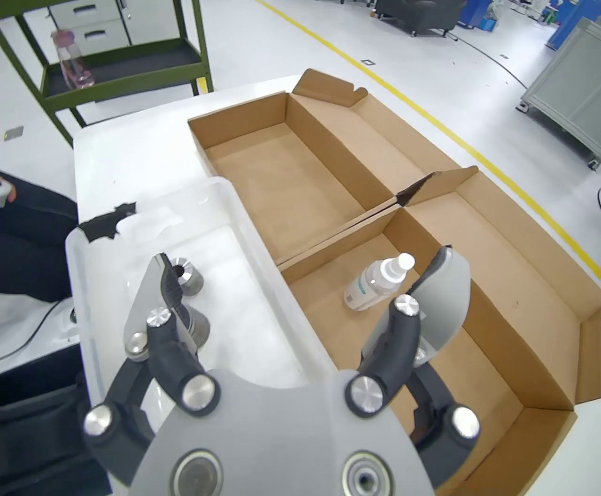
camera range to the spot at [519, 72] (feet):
7
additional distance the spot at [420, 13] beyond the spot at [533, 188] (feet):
3
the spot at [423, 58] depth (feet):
7
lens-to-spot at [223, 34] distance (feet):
7
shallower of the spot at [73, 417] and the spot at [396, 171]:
spot at [396, 171]
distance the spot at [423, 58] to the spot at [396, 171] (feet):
9
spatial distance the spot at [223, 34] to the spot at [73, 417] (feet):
10
